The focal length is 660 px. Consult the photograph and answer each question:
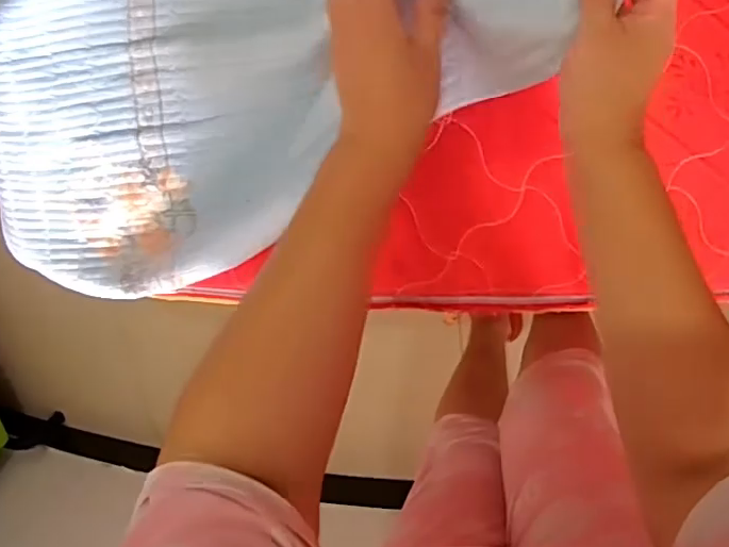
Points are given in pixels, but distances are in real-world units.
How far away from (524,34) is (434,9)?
0.194 ft

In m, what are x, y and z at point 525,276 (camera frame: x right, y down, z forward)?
(0.183, 0.004, 0.730)

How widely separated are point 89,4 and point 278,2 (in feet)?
0.86

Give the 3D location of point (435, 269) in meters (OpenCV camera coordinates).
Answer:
(0.082, -0.005, 0.756)

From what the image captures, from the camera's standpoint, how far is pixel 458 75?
1.578 feet

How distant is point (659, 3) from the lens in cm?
32.8

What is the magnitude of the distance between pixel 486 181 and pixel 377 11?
1.118ft

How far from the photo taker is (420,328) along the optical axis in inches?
51.78

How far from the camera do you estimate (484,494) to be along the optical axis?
73.8 cm

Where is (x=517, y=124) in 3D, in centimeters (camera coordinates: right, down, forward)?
(15.7, -15.4, 65.0)

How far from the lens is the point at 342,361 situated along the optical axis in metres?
0.39

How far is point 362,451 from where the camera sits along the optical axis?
1.46 metres

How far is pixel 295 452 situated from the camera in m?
0.37

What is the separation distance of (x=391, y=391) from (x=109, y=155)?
799mm

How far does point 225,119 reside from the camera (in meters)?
0.74

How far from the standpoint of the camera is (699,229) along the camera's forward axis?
0.66 metres

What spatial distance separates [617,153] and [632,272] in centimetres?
6.8
